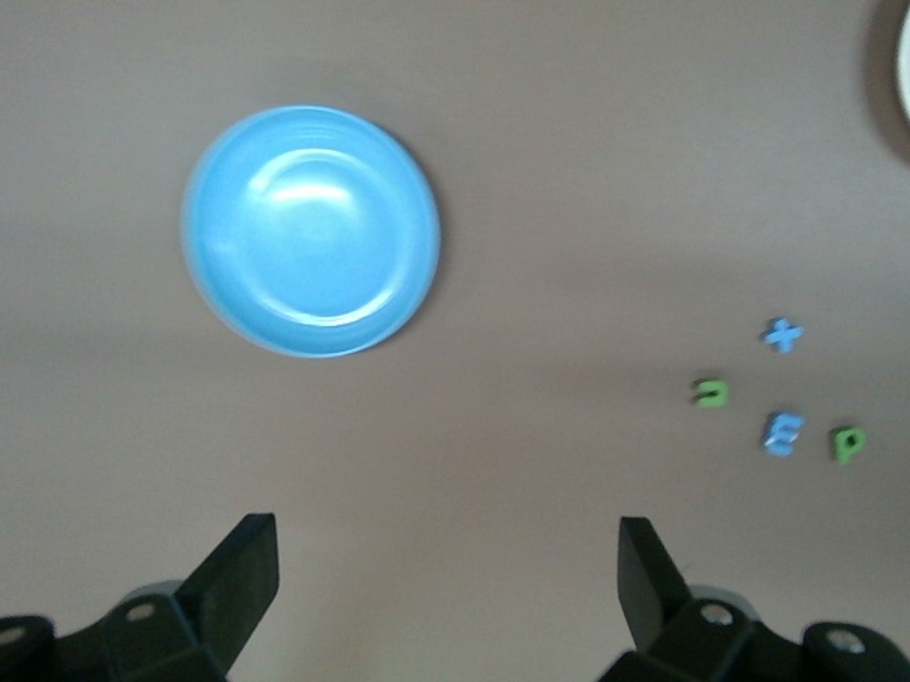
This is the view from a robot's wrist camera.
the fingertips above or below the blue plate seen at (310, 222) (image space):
below
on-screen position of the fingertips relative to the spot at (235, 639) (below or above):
above
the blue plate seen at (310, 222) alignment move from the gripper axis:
left: 5.2 in, up: 4.8 in
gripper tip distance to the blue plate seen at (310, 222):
14.6 in
